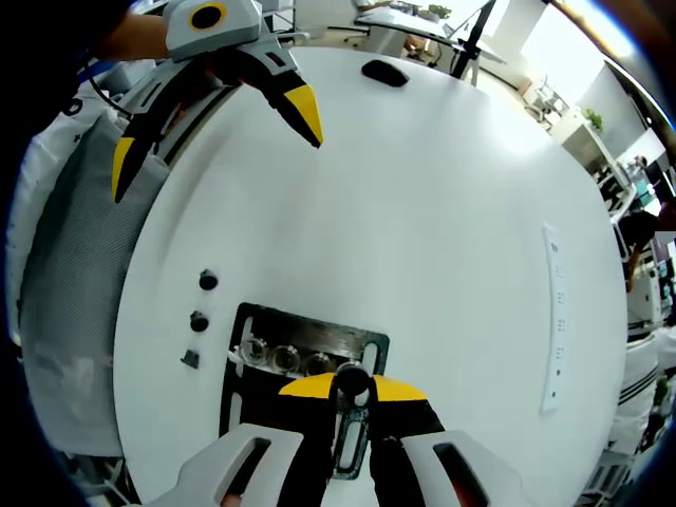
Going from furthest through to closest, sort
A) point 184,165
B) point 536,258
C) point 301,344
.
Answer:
point 536,258 → point 184,165 → point 301,344

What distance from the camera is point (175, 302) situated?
0.580ft

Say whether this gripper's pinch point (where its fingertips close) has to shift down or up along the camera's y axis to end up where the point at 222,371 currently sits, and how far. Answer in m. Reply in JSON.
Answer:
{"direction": "down", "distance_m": 0.030}

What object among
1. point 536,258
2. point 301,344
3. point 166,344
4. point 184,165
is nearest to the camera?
point 301,344

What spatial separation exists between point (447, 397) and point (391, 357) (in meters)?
0.077

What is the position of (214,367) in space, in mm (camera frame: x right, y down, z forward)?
(-124, 88, 167)

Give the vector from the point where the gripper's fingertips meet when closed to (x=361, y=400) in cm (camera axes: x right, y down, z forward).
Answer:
(0.7, 5.1, 4.7)

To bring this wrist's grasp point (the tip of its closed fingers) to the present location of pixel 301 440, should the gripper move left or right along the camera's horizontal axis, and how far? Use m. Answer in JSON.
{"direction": "left", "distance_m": 0.018}

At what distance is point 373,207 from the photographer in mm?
227

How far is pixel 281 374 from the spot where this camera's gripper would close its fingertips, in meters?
0.049

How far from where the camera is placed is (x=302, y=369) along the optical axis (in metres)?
0.133

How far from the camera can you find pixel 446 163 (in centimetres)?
26.1

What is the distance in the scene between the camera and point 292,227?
0.211 metres

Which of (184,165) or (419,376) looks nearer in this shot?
(419,376)

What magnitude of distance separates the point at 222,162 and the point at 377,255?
0.733 feet

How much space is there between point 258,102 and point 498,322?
45.8cm

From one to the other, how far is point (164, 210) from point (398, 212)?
0.283 metres

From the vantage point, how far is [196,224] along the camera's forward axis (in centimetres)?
20.1

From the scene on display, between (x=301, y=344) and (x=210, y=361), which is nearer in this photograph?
(x=301, y=344)

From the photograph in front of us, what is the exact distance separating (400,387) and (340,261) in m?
0.139

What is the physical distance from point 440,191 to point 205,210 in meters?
0.275

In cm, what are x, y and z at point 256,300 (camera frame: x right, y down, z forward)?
(-8.3, 2.6, 18.9)

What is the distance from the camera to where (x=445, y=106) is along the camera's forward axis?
312 millimetres

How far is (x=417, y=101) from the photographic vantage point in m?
0.302

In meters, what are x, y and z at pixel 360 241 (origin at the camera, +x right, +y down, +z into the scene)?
(0.011, -0.029, 0.215)

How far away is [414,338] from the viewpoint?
0.195 m
